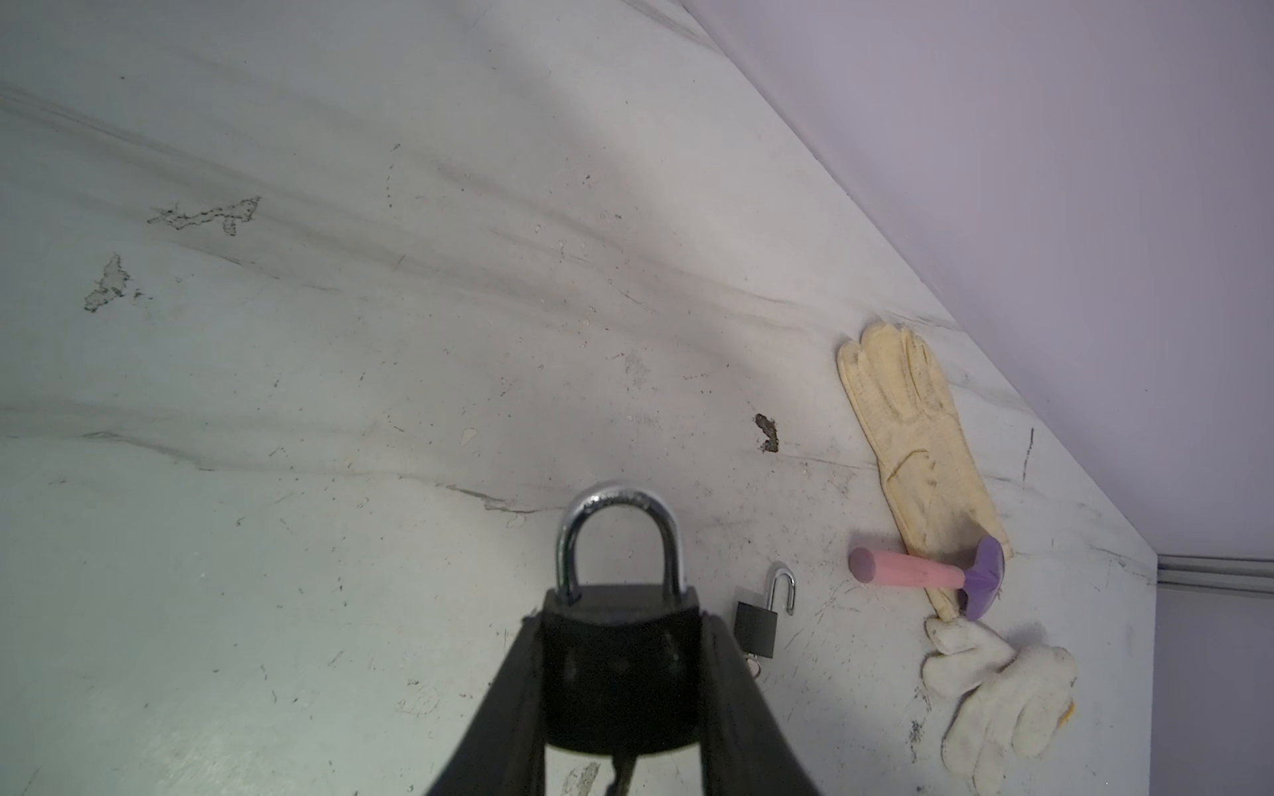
Provide the 3D position vector of the padlock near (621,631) in the camera's frame, axes x right, y down, z forward, in meters.
Answer:
(-0.001, 0.040, 0.081)
Where in 3D space is the silver shackle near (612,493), relative to the camera? Use the camera axes x right, y down, z forward and give the answer in meters.
Answer:
(-0.003, 0.019, 0.088)
